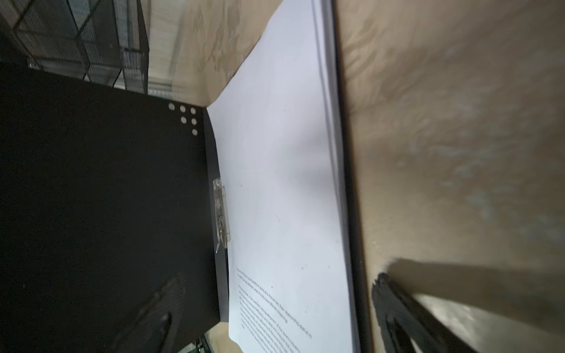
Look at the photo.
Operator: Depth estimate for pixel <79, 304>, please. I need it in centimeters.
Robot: 20.4 centimeters
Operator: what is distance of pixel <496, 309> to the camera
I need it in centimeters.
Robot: 6.5 centimeters
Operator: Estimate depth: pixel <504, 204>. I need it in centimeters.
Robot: 6.2 centimeters
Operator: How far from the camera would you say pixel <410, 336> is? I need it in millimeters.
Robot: 71 millimeters
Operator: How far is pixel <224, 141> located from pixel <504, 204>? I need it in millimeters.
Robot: 254 millimeters
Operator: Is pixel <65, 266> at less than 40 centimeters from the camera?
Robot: yep
